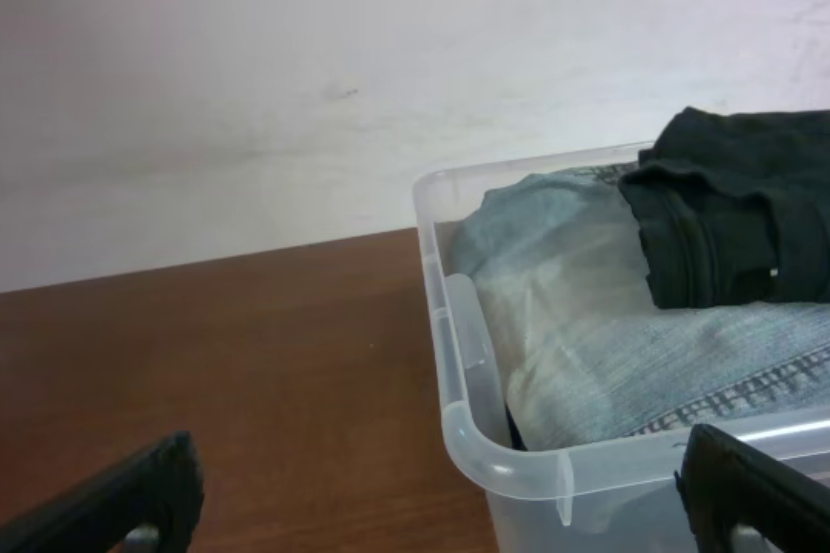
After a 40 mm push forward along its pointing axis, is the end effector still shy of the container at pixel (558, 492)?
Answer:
no
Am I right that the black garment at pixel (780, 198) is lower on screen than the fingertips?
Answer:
no
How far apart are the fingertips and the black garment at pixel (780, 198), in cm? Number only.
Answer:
18.4
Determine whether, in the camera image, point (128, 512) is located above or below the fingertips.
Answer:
below
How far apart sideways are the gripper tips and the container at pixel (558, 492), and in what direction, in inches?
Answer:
1.3 right
